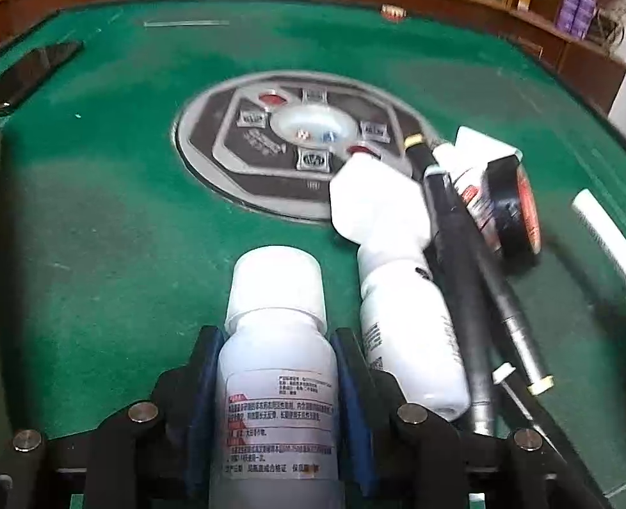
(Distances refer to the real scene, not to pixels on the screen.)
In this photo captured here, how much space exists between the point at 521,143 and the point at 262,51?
0.268 metres

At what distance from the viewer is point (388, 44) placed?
0.430 m

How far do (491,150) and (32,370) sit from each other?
28.7 cm

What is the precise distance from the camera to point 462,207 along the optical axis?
17.0cm

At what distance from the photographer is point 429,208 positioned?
177 millimetres

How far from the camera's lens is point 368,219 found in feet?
0.556

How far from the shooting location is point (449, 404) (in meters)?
0.115

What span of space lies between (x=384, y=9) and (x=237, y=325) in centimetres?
60.0

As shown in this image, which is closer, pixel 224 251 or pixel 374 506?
pixel 374 506

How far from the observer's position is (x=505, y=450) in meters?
0.070

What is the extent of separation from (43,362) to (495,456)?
6.33 inches

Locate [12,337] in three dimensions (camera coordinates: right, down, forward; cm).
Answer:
(-13.0, 3.9, 13.3)

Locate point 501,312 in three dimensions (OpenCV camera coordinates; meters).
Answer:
(0.084, 0.026, 0.159)

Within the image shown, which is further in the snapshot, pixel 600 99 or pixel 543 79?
pixel 600 99

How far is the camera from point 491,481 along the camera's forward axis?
0.222 feet

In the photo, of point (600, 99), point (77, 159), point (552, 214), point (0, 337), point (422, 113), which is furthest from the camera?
point (600, 99)

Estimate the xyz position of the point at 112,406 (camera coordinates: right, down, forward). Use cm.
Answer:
(-7.3, 5.8, 12.5)

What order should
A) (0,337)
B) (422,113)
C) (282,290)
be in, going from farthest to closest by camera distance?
(422,113) > (0,337) > (282,290)

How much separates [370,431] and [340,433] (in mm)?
18

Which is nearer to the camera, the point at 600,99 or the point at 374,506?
the point at 374,506

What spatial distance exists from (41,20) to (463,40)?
0.668m

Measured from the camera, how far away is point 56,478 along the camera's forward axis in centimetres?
5.8

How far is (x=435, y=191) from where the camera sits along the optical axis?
0.176 meters
